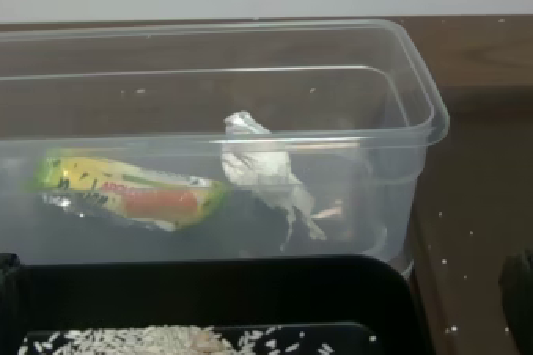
the black tray at (338, 297) sideways distance from gripper - 3.9cm to the right
the black tray at (338, 297) offset from the fingertips along pointing direction - 12.5cm
